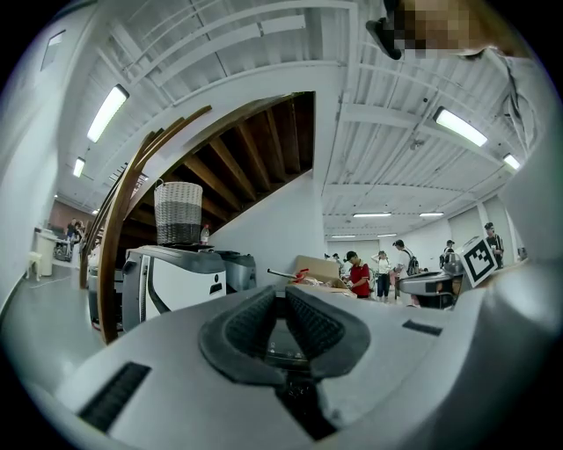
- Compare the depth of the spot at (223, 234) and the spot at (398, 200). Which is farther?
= spot at (398, 200)
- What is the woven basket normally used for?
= It is normally used for storing or carrying items such as laundry.
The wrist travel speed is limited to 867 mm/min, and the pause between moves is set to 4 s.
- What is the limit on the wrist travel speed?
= 867 mm/min
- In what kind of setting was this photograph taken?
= A large indoor workspace with a white ceiling
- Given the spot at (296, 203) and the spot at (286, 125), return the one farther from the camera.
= spot at (296, 203)
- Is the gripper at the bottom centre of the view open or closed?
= The gripper appears to be open, with a gap between its two dark jaws.
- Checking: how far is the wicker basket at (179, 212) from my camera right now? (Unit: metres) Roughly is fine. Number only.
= 0.8
